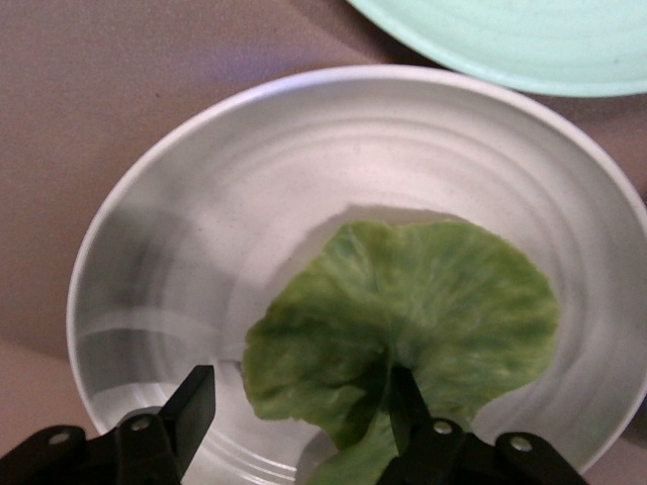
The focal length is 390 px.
Prompt: With the gripper at the image centre, which of its sides is less likely to bump the crinkled green lettuce at (x=439, y=300), left or right?
Response: left

Prompt: To drag the crinkled green lettuce at (x=439, y=300) toward the centre of the photo, which way should it be pulled, right or left?
Response: left

